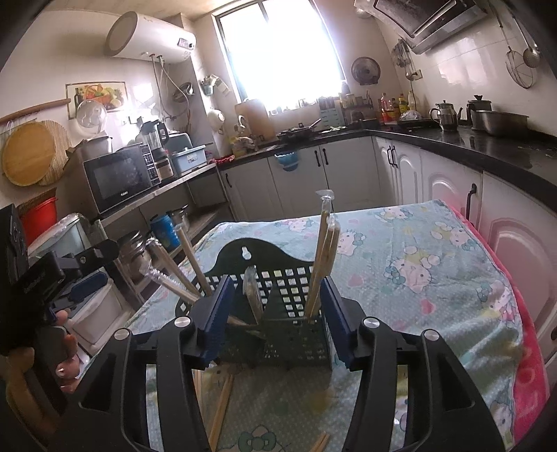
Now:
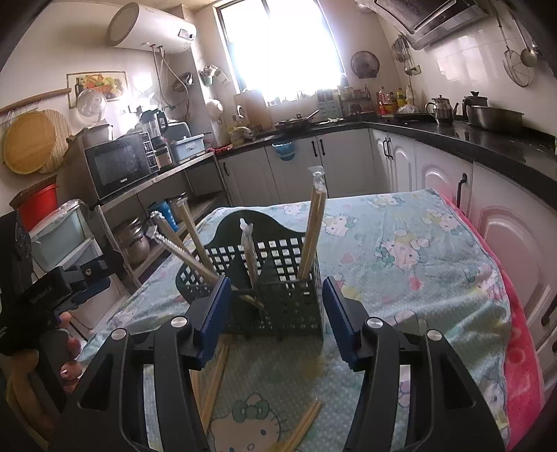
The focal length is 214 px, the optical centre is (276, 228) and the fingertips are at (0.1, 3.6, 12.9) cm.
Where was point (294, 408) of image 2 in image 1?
[302, 440]
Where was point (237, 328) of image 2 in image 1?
[242, 357]
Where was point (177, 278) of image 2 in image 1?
[177, 308]
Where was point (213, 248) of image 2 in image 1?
[214, 276]
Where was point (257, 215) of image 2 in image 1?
[260, 243]
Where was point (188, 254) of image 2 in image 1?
[188, 283]
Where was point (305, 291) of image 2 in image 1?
[314, 327]
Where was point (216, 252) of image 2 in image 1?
[217, 280]
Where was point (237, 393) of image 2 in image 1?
[243, 424]
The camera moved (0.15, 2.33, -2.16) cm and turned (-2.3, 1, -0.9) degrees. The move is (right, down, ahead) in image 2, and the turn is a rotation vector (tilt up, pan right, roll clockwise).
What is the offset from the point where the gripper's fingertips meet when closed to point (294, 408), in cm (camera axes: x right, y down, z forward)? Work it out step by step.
In image 1: (302, 440)
Lens distortion: too large to triangulate
Estimated depth ≈ 16.9 cm
Right of the camera ≈ 2.0 cm
Down from the camera ≈ 19.4 cm
From the fingertips = (right, down, depth) - fingertips = (2.0, 19.4, 16.9) - (0.1, 3.6, 12.9) = (1.9, 15.8, 4.0) cm
Between the fingers? no
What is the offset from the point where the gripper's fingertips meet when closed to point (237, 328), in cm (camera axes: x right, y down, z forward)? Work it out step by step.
In image 1: (242, 357)
Lens distortion: too large to triangulate
Estimated depth ≈ 27.6 cm
Right of the camera ≈ -5.5 cm
Down from the camera ≈ 14.0 cm
From the fingertips = (right, down, depth) - fingertips = (-5.5, 14.0, 27.6) - (0.1, 3.6, 12.9) = (-5.6, 10.4, 14.7) cm
Between the fingers? no
